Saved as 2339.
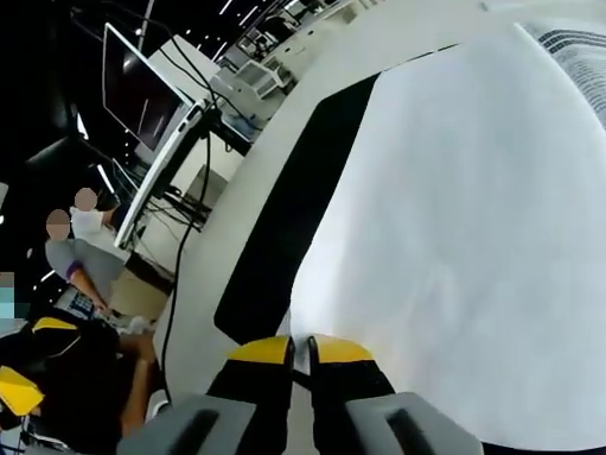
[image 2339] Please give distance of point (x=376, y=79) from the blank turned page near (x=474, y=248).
24.6 cm.

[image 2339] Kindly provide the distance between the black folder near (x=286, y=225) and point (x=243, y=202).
12.7 cm.

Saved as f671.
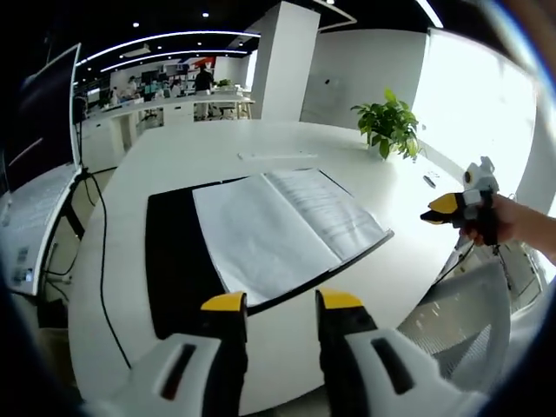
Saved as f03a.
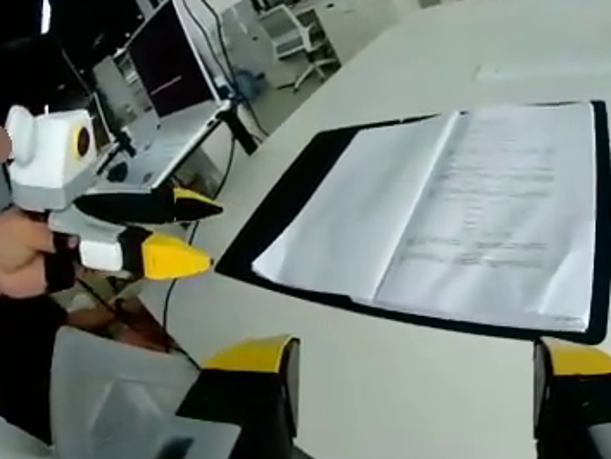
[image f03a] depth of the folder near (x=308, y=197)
52.4 cm.

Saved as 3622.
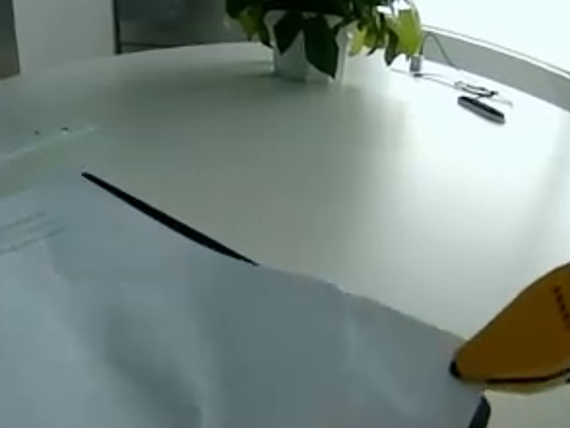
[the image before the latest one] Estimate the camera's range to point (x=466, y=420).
21.0 cm.

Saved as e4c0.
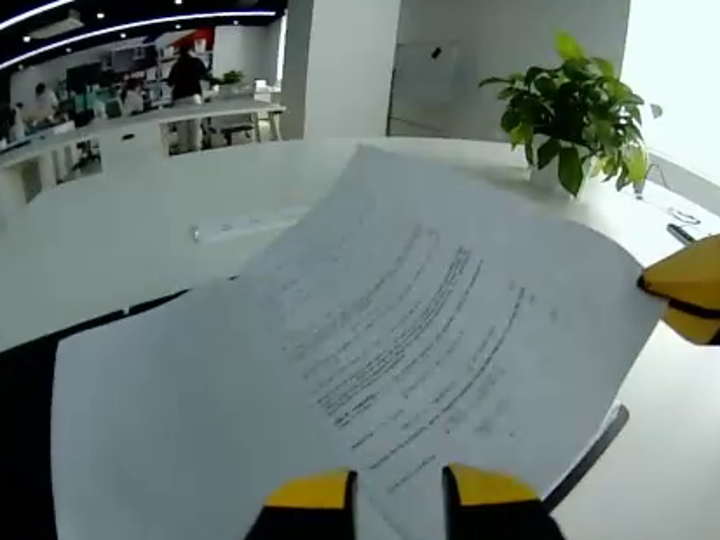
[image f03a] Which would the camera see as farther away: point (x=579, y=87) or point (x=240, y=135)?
Point (x=240, y=135).

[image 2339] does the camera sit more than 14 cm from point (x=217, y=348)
Yep.

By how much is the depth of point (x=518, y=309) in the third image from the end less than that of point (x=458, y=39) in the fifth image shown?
241.9 cm.

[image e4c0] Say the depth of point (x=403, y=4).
304.5 cm.

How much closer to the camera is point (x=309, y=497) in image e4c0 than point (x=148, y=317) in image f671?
8.1 cm.

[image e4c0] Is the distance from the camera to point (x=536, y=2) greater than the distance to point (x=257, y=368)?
Yep.

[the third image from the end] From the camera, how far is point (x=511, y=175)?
32.1 cm.

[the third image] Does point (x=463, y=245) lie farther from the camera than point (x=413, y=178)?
Nope.

